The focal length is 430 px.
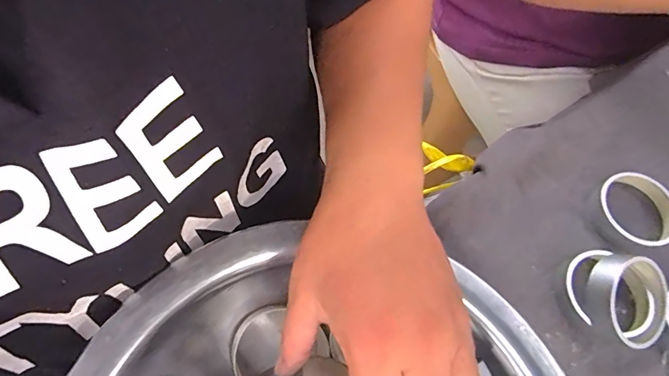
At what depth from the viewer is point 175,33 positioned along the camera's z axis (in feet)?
0.614

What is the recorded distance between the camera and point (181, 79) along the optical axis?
0.196 m

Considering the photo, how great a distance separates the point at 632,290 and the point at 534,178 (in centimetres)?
11.4

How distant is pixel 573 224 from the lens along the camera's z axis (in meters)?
0.377

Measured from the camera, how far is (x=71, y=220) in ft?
0.655

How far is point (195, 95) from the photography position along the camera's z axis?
20.4 centimetres

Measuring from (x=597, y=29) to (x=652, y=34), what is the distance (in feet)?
0.220

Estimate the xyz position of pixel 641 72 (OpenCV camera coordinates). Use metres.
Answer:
(0.315, -0.119, 0.468)

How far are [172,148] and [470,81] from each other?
550mm

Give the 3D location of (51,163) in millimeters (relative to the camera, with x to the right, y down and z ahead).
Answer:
(-129, -11, 187)

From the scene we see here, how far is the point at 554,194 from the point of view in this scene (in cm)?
39.0

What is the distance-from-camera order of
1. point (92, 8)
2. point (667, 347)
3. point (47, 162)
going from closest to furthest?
point (92, 8)
point (47, 162)
point (667, 347)

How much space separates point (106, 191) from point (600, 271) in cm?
33.9

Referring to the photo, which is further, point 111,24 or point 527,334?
point 527,334

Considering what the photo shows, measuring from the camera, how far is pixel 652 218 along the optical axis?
0.385 m

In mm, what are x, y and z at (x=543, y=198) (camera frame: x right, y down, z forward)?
(180, 9, 386)

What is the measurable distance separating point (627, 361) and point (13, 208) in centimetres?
40.5

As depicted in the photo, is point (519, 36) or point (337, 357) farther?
point (519, 36)

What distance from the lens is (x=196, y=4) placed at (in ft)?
0.618

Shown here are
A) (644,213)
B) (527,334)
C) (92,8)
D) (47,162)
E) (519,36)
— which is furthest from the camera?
(519,36)

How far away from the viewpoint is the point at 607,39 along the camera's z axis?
1.971 feet

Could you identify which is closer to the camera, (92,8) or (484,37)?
(92,8)

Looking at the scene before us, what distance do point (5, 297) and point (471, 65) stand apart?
61.8cm
